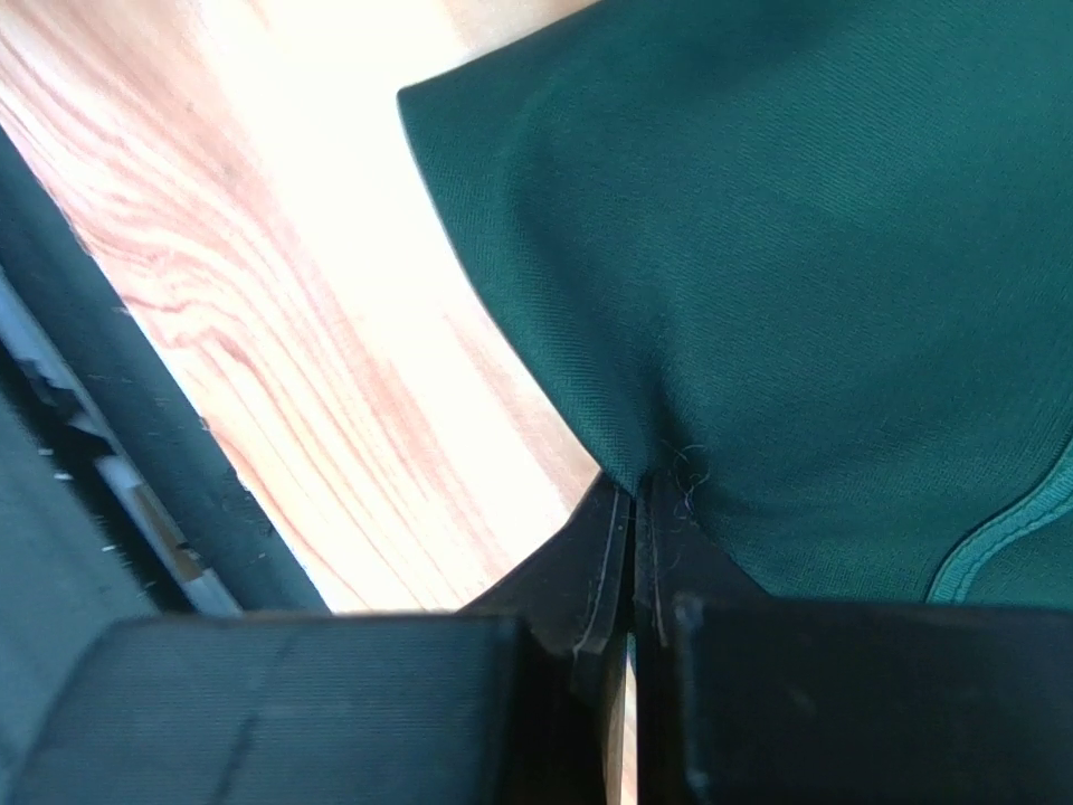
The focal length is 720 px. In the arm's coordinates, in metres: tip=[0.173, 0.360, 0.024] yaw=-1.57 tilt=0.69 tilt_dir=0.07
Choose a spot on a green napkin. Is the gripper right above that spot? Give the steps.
Green napkin: at (933, 252)
Where the gripper would land: (631, 469)
Offset right in the picture ≈ 0.060 m
Offset up in the picture ≈ 0.046 m
Picture right, in the arm's axes = (cos(yaw), sin(yaw)) = (cos(-1.57), sin(-1.57)) = (0.001, -1.000)
Picture up, in the arm's axes = (-sin(yaw), cos(yaw)) = (1.000, 0.001)
Move = offset right × picture right + offset up × picture up = 0.060 × (0.001, -1.000) + 0.046 × (1.000, 0.001) = (0.046, -0.060) m
Target = tip + move = (0.173, 0.360) + (0.046, -0.060) = (0.219, 0.300) m
Distance to move = √(0.046² + (-0.060)²) = 0.076 m
Lined up (within 0.02 m)? 0.076 ≥ 0.02, so no
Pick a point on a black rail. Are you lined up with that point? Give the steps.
Black rail: at (26, 419)
Where the gripper would land: (631, 469)
Offset right in the picture ≈ -0.147 m
Offset up in the picture ≈ 0.009 m
Picture right, in the arm's axes = (cos(yaw), sin(yaw)) = (cos(-1.57), sin(-1.57)) = (0.001, -1.000)
Picture up, in the arm's axes = (-sin(yaw), cos(yaw)) = (1.000, 0.001)
Move = offset right × picture right + offset up × picture up = -0.147 × (0.001, -1.000) + 0.009 × (1.000, 0.001) = (0.009, 0.147) m
Target = tip + move = (0.173, 0.360) + (0.009, 0.147) = (0.182, 0.507) m
Distance to move = √(0.009² + 0.147²) = 0.147 m
Lined up (within 0.02 m)? 0.147 ≥ 0.02, so no
